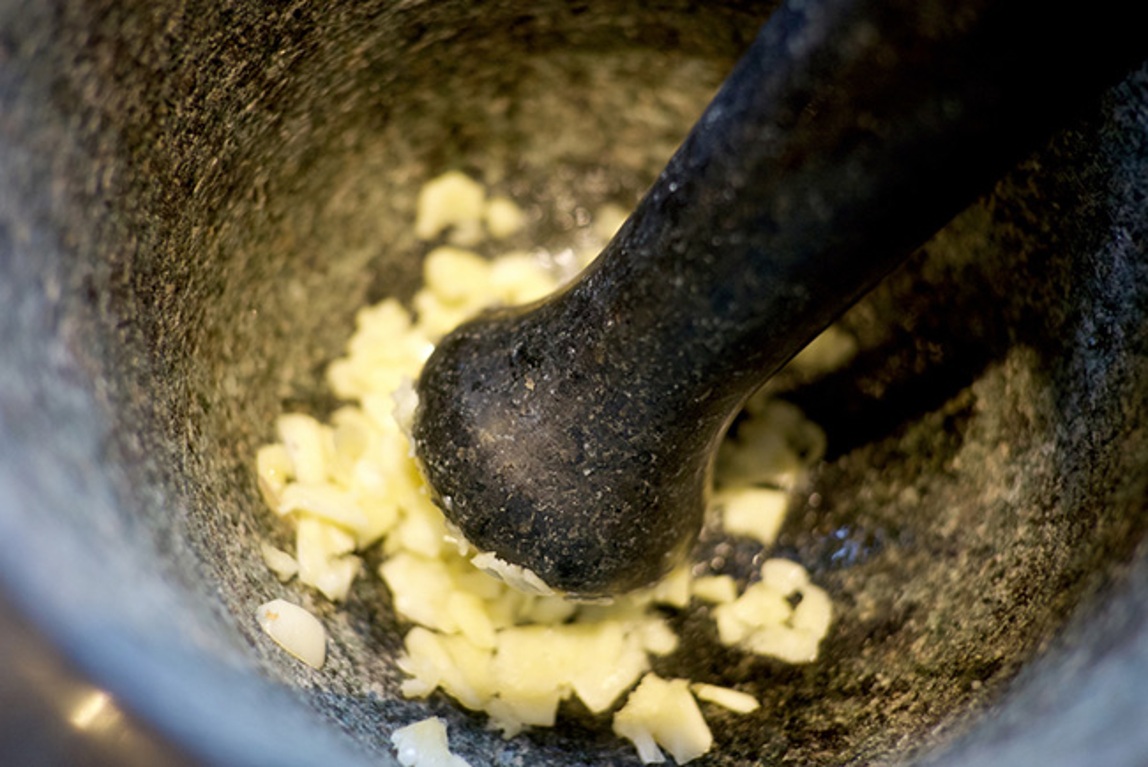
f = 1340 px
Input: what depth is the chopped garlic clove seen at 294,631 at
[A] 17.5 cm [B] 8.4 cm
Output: [A]
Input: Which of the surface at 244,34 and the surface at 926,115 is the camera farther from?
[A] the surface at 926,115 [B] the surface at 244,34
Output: [B]
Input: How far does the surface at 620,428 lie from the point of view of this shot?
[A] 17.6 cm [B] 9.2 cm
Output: [A]
